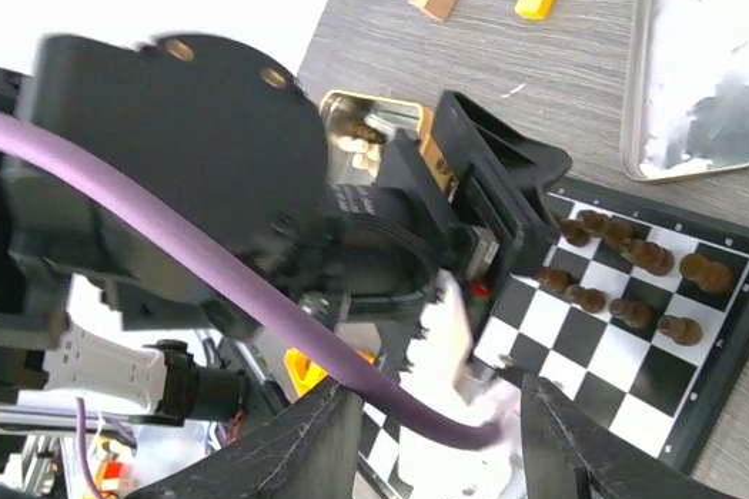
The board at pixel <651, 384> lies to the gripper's right.
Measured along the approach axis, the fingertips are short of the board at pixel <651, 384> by 10.9 cm.
